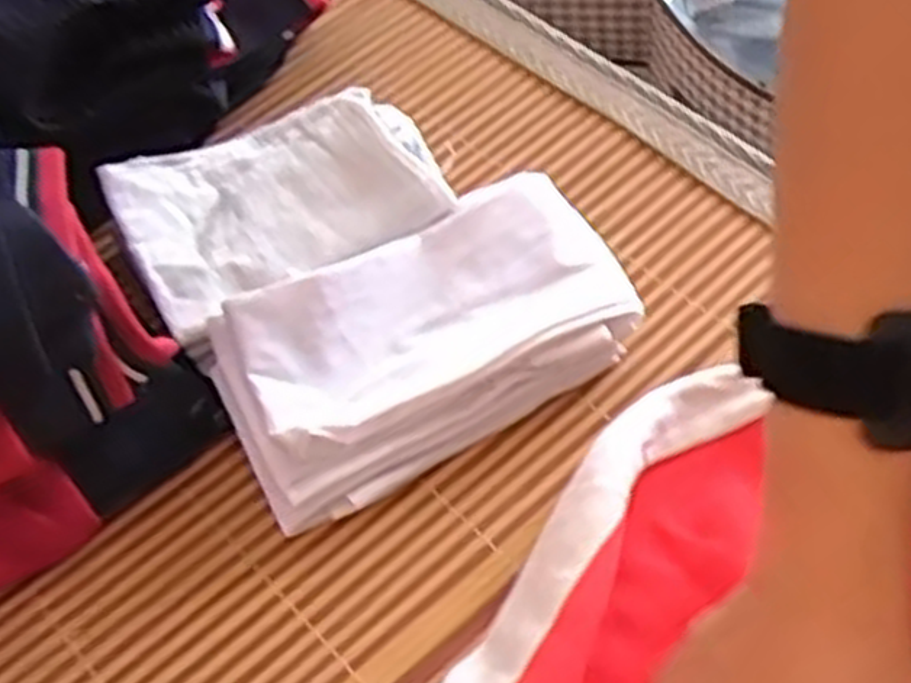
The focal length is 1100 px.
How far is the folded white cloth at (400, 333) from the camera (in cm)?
48.5
